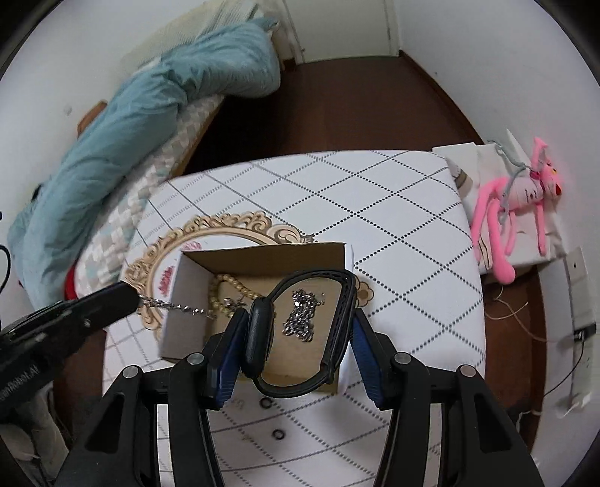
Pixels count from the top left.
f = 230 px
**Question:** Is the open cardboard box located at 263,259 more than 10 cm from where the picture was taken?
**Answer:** yes

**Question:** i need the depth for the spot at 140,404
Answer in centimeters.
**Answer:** 5.2 cm

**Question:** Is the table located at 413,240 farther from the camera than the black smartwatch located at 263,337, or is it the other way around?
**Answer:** the table

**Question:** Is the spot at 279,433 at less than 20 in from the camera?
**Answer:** yes

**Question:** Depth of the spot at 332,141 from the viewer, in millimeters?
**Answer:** 975 mm

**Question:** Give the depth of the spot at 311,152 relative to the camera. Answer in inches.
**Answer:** 38.4 in

